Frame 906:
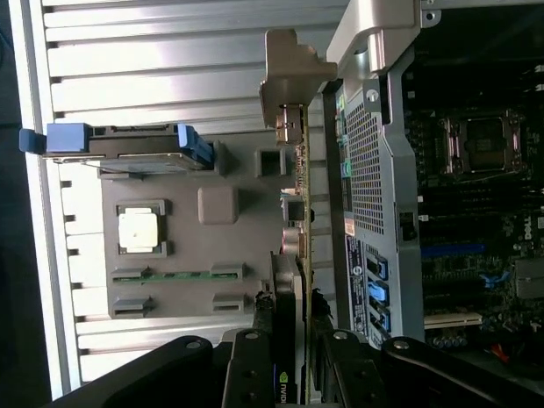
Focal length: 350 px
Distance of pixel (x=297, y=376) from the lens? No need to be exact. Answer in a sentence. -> In camera coordinates, pixel (x=297, y=376) has a depth of 13 cm.
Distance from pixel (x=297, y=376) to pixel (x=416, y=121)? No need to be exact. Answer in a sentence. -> The vector from pixel (x=416, y=121) to pixel (x=297, y=376) has a length of 34 cm.
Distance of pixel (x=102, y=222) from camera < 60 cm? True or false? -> True
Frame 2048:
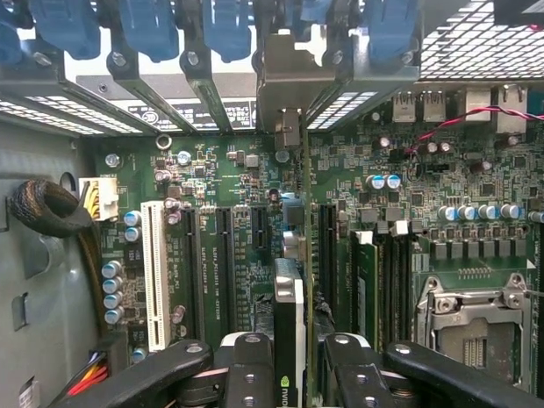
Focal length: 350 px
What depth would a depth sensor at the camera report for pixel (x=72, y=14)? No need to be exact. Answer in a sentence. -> Seen from the camera, pixel (x=72, y=14) lies at a depth of 8 cm.
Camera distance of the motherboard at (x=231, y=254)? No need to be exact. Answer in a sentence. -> From where the picture was taken, the motherboard at (x=231, y=254) is about 21 cm away.
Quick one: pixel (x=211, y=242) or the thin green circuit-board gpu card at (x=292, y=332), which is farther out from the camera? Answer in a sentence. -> Of the thin green circuit-board gpu card at (x=292, y=332) and pixel (x=211, y=242), the one sitting further away is pixel (x=211, y=242).
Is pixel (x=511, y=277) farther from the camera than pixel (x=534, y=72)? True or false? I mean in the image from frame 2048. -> True
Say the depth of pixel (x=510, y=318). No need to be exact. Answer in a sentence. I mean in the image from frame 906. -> The range from the camera to pixel (x=510, y=318) is 40 cm.
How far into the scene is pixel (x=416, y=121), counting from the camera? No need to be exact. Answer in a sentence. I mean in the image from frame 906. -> Pixel (x=416, y=121) has a depth from the camera of 39 cm.
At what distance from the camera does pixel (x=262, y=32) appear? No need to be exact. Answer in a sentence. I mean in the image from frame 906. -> The camera depth at pixel (x=262, y=32) is 40 cm.
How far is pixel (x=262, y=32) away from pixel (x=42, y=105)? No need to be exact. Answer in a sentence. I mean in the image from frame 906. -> Measured point to point, pixel (x=262, y=32) and pixel (x=42, y=105) are 27 cm apart.
